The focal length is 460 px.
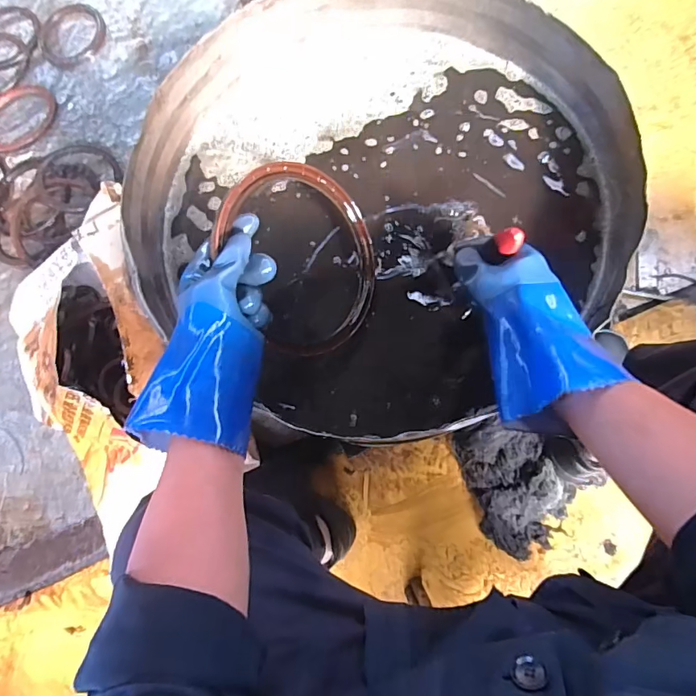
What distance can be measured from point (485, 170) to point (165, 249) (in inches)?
16.54

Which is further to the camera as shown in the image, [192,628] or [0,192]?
[0,192]

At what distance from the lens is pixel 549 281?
0.428 meters

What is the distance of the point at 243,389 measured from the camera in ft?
1.278

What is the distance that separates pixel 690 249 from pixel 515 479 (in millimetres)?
538

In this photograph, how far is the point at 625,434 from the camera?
0.341 m

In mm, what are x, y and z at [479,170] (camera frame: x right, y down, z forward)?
(168, -227, 590)

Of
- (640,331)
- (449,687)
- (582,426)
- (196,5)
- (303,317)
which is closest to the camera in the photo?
(449,687)

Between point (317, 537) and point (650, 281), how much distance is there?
73.4 centimetres

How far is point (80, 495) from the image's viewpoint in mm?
801

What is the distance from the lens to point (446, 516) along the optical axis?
2.654 ft

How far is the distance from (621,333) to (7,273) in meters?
1.176

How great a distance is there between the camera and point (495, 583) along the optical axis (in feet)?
2.584

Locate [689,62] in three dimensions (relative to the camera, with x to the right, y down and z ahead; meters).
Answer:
(0.672, -0.562, 0.915)

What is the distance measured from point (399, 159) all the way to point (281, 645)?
21.28 inches

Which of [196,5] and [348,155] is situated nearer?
[348,155]

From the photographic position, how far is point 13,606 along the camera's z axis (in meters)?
0.812

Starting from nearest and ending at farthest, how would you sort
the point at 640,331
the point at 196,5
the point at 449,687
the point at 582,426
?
1. the point at 449,687
2. the point at 582,426
3. the point at 640,331
4. the point at 196,5

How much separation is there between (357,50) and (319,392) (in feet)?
1.519

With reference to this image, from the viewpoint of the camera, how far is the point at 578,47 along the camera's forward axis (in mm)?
543

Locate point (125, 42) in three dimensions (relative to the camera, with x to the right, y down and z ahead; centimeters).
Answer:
(-46.9, -64.3, 94.8)

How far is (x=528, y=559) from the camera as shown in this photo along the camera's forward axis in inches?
31.01

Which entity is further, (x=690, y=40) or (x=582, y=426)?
(x=690, y=40)
